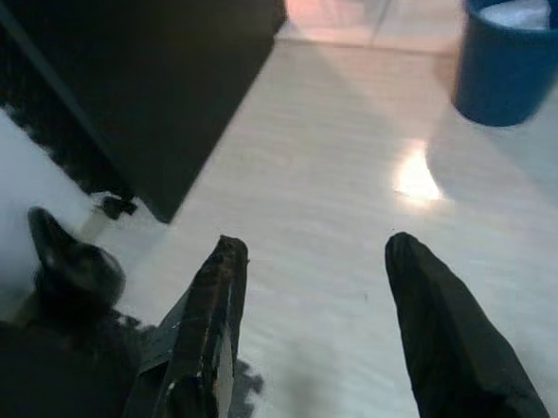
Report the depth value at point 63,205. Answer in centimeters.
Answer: 90.4 centimeters, roughly.
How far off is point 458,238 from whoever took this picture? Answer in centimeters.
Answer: Maybe 85.0 centimeters.
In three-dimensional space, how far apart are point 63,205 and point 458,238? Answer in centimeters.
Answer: roughly 89.8 centimeters
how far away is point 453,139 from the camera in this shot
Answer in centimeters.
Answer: It's roughly 100.7 centimeters from the lens.
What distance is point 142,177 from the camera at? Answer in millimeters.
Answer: About 864 millimeters from the camera.
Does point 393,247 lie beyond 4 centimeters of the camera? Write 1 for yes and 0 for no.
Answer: 1
